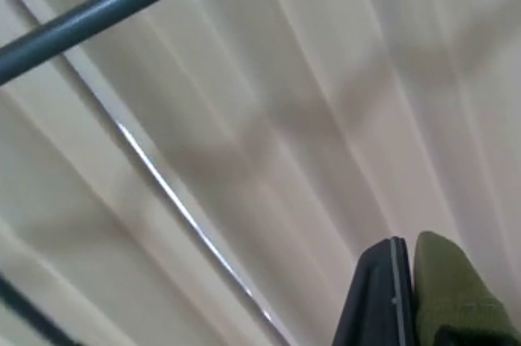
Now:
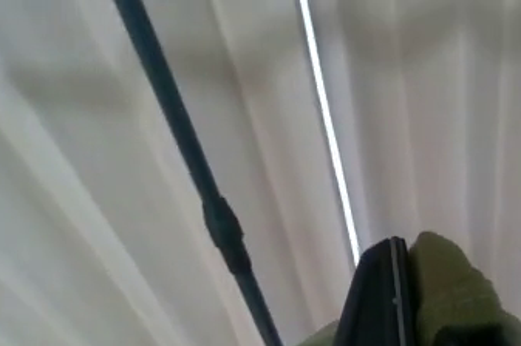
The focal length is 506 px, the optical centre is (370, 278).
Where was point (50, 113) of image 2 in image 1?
out of view
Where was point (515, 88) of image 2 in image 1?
[350, 167]
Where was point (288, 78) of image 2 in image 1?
[156, 217]
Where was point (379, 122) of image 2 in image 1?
[245, 230]
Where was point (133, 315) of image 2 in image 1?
out of view
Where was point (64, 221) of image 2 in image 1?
out of view
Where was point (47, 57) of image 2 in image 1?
out of view
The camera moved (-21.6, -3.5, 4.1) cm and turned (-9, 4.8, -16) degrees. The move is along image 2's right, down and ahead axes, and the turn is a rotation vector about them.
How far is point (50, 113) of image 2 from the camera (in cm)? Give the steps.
Same point in image 1: out of view, so can't triangulate
Estimated depth ≈ 64.9 cm
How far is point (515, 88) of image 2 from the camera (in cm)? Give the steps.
Same point in image 1: (350, 167)
Lens distortion: small
Corrected for the turn = (350, 167) rotated by (9, -4.8, 16) degrees = (350, 73)
Shift in x = 350 - 515 = -165 px
Pixels from centre = 350 - 370 = -20 px
Depth = (focal length * move right - pixels from centre * move ahead) / shift = (506 * (-21.6) - (-20) * 4.1) / (-165) = (-10929.6 - (-82)) / (-165) = -10847.6 / (-165) = 65.7 cm
